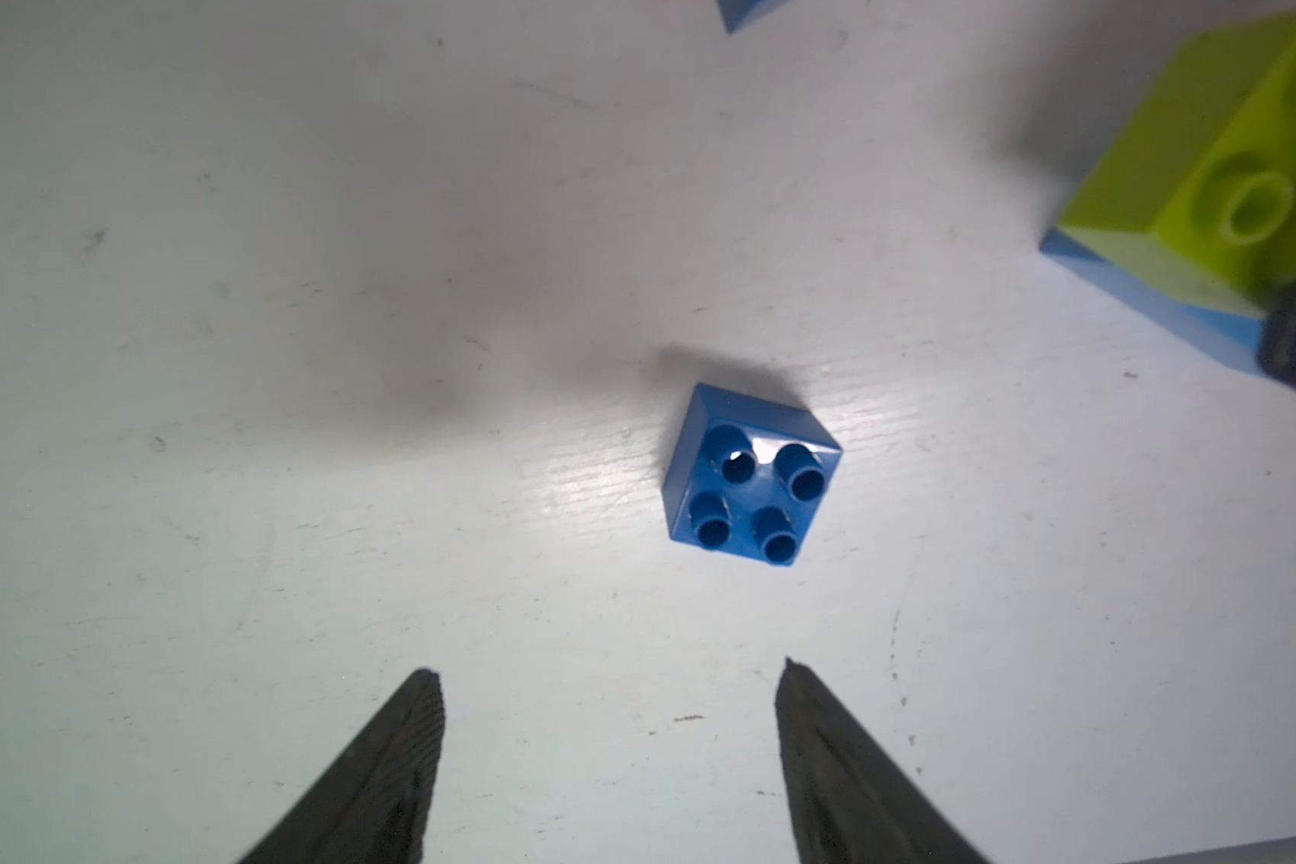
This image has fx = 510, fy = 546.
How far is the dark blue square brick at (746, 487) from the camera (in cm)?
11.2
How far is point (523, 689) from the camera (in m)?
0.161
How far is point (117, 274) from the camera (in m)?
0.114
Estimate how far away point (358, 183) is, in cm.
10.7
